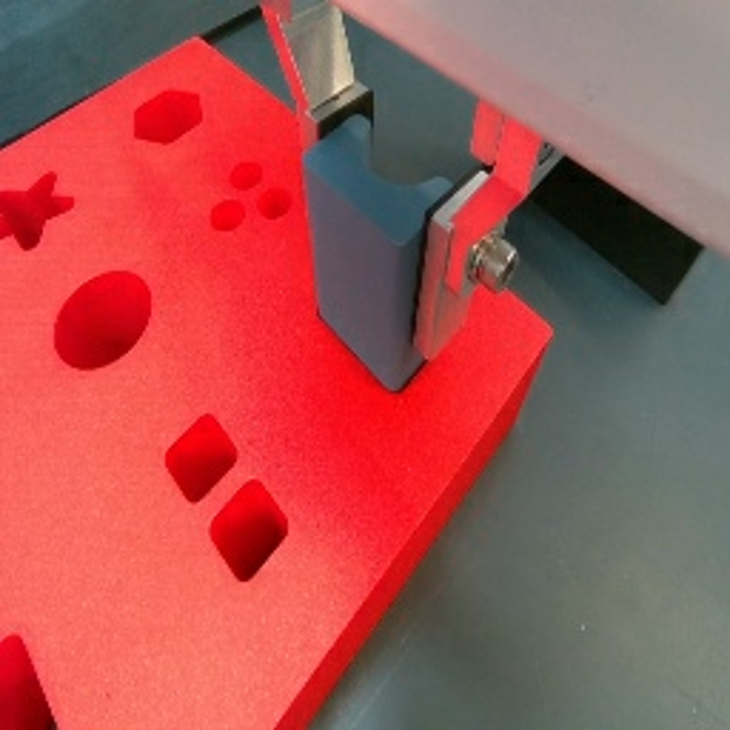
> Which is the closer of the two, point (x=172, y=346) or point (x=560, y=135)? Return JSON.
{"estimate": "point (x=560, y=135)"}
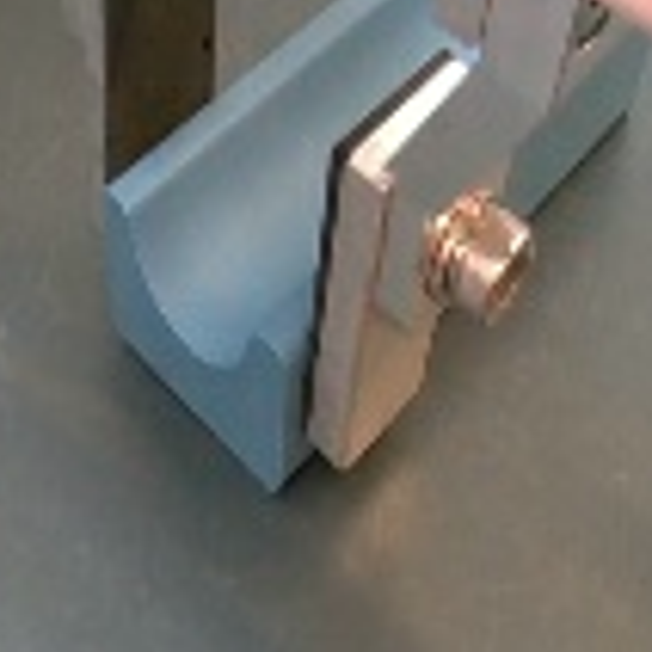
> Which is the closer of the two, point (x=464, y=76) or point (x=470, y=396)? Return JSON.
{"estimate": "point (x=464, y=76)"}
